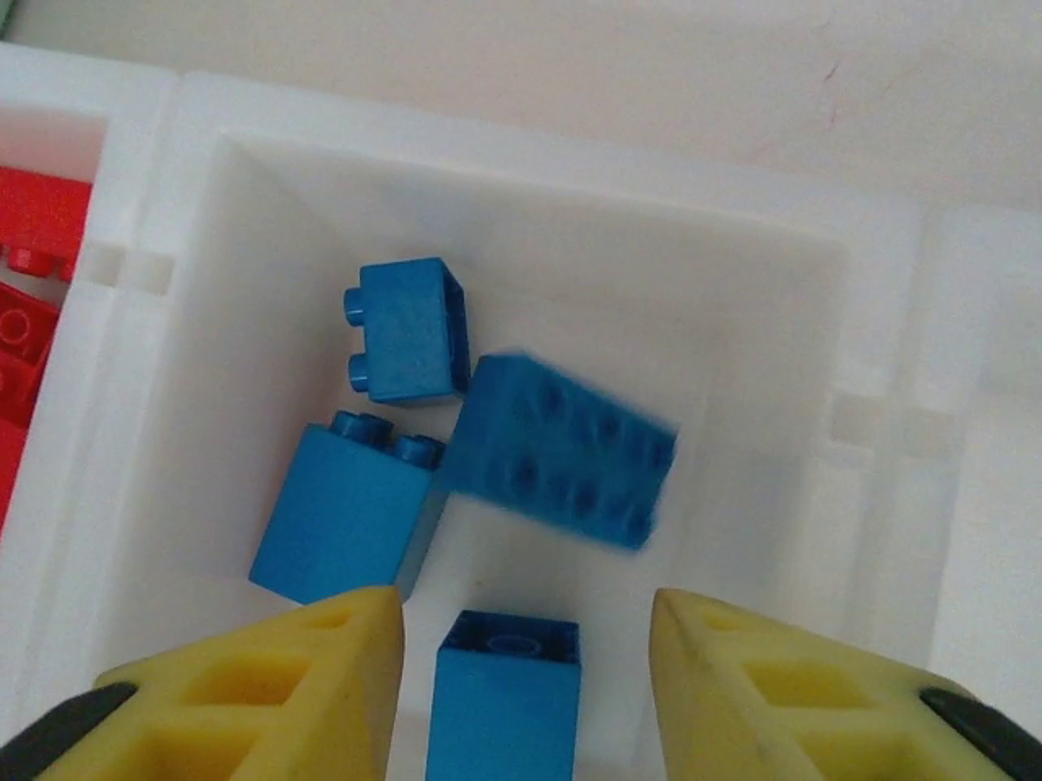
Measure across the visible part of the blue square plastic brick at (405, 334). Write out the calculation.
Real size ≈ 3.2 cm
Edges: (399, 262), (412, 401)
Size in pixels = √((412 - 399)² + (401 - 262)²) = 140 px
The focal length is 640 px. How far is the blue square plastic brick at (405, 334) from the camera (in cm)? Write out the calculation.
Distance from the camera = focal length × real size / size in pixels = 640 × 3.2 / 140 = 14.6 cm
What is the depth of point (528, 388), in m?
0.131
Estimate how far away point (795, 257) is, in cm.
10.3
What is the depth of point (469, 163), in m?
0.101
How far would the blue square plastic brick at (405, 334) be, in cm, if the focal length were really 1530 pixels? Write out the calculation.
Distance from the camera = focal length × real size / size in pixels = 1530 × 3.2 / 140 = 35.0 cm
